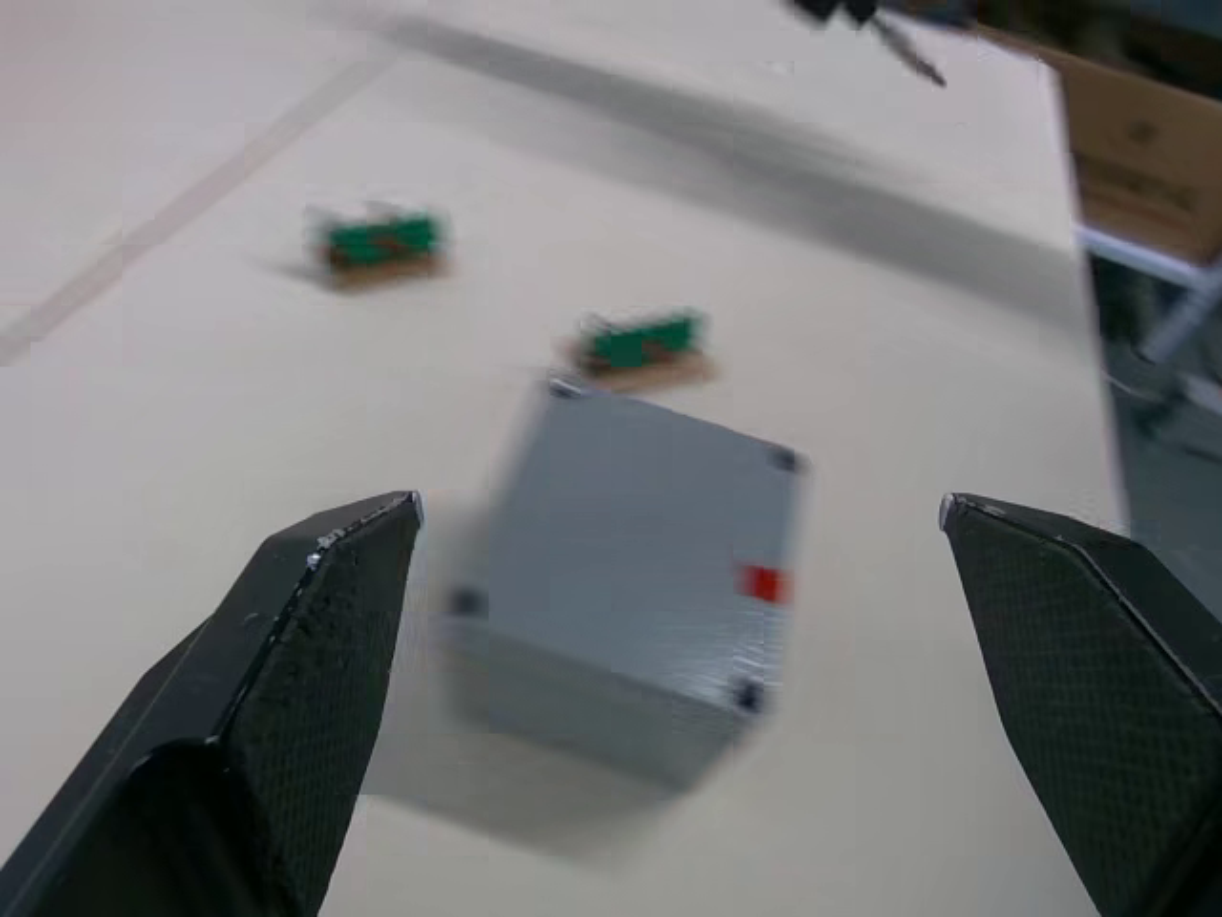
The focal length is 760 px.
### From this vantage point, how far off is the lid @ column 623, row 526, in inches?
6.9

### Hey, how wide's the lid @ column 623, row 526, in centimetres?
6.7

